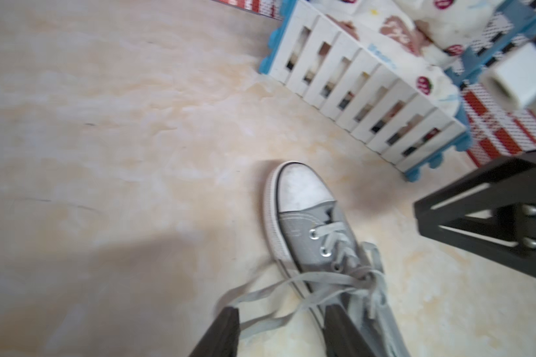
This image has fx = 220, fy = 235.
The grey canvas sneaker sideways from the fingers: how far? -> right by 1.7 inches
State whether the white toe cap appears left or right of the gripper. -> right
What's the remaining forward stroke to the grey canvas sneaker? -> 3.0 inches
